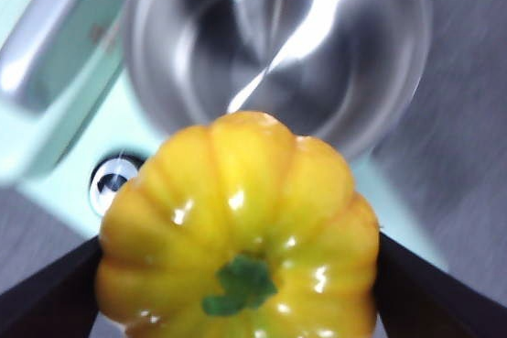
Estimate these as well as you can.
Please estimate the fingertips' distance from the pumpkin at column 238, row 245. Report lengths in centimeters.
~2.9 cm

